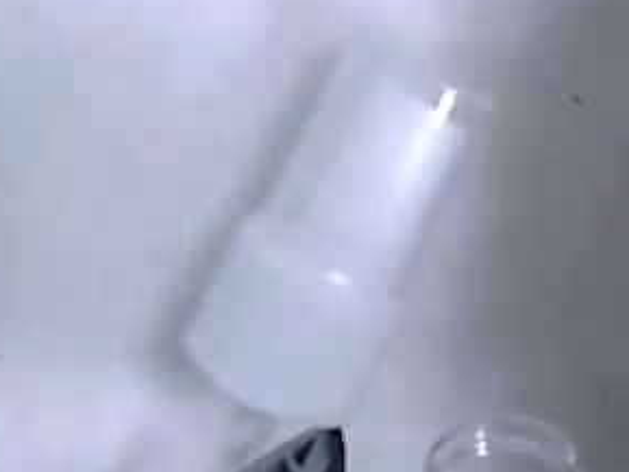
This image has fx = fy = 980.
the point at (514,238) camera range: 13 centimeters
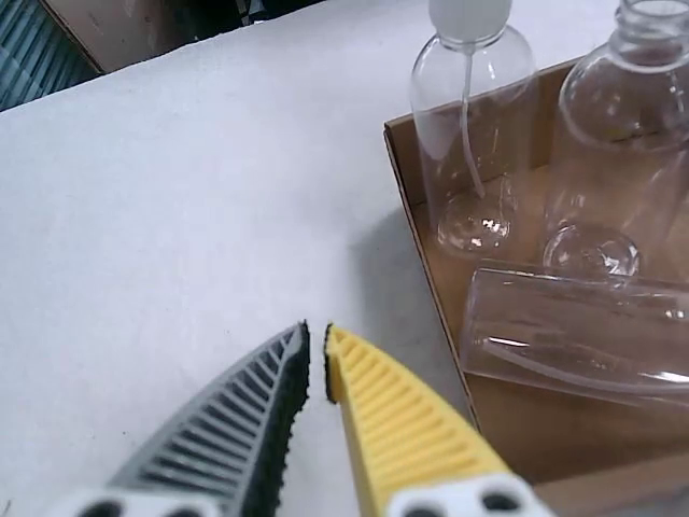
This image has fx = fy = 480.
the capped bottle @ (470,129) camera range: 16 centimeters
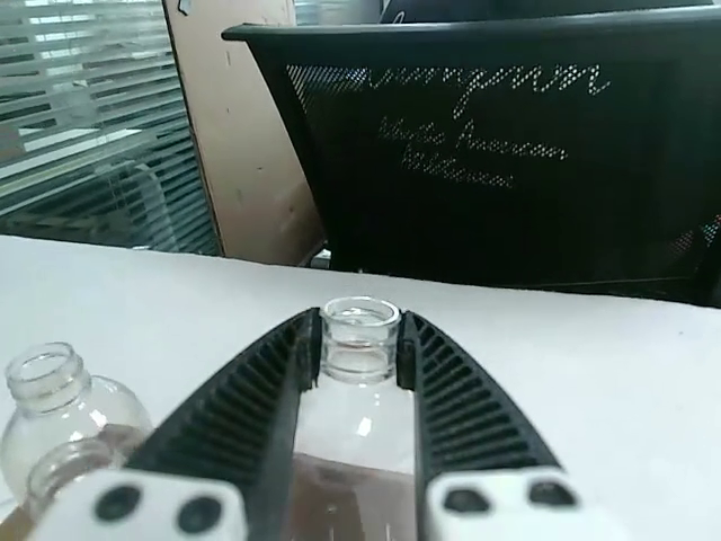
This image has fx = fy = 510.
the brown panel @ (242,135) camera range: 130 centimeters
